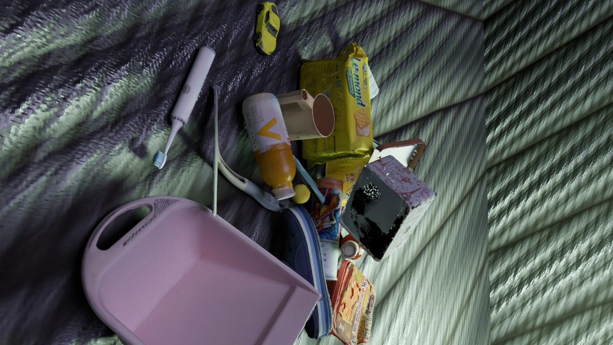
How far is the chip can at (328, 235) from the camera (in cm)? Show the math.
Edges: (329, 176), (326, 280)
Actual span across the line of sight ~ 22.2 cm
Span in pixels = sqrt((329 - 326)**2 + (280 - 176)**2) = 104 px
Focal length ~ 440 px
Depth = focal length * actual span / span in pixels = 440 * 22.2 / 104 = 93.9 cm
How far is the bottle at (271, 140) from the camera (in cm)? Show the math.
Edges: (256, 93), (286, 198)
Actual span across the line of sight ~ 19.4 cm
Span in pixels = sqrt((286 - 256)**2 + (198 - 93)**2) = 109 px
Depth = focal length * actual span / span in pixels = 440 * 19.4 / 109 = 78.3 cm
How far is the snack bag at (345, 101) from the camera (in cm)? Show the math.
Edges: (353, 42), (360, 156)
Actual span across the line of sight ~ 24.0 cm
Span in pixels = sqrt((360 - 353)**2 + (156 - 42)**2) = 114 px
Depth = focal length * actual span / span in pixels = 440 * 24.0 / 114 = 92.6 cm
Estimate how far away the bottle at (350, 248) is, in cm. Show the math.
Edges: (342, 237), (357, 259)
Actual span across the line of sight ~ 5.7 cm
Span in pixels = sqrt((357 - 342)**2 + (259 - 237)**2) = 27 px
Depth = focal length * actual span / span in pixels = 440 * 5.7 / 27 = 92.9 cm
